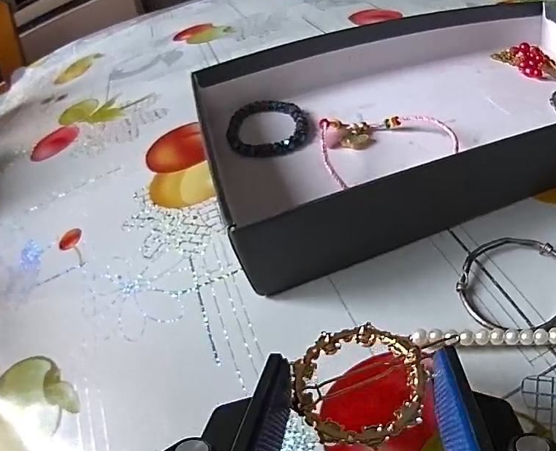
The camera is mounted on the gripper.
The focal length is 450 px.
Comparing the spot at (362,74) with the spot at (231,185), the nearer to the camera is the spot at (231,185).
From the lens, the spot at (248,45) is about 417 millimeters away.
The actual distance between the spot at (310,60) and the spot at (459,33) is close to 121 millimeters.
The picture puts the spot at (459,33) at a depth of 304 millimeters.
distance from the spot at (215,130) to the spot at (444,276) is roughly 178 millimeters
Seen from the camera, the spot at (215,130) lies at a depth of 287 millimeters.
